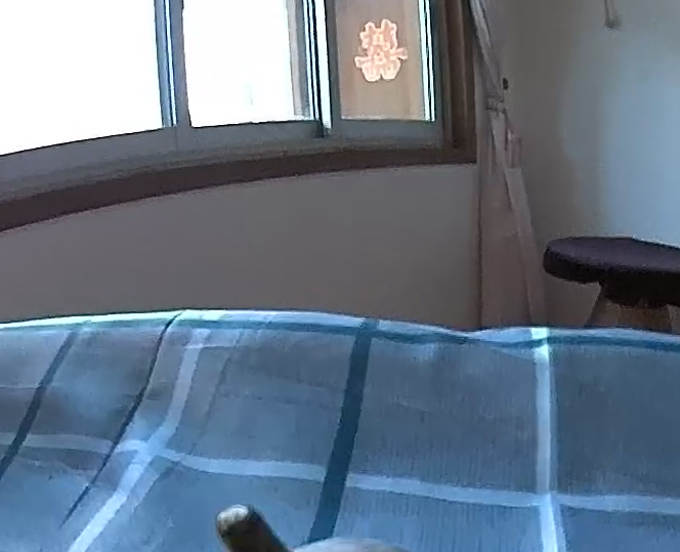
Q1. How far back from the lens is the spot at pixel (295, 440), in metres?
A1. 0.313 m.

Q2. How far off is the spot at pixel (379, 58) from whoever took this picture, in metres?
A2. Roughly 2.137 m from the viewpoint.

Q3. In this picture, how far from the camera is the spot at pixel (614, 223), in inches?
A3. Maybe 91.5 in.

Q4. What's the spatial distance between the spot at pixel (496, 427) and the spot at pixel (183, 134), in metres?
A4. Estimated: 1.363 m.

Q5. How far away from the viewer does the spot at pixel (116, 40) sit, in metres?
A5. Its depth is about 1.383 m.

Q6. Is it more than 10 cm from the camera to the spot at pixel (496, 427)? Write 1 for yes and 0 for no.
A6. 1

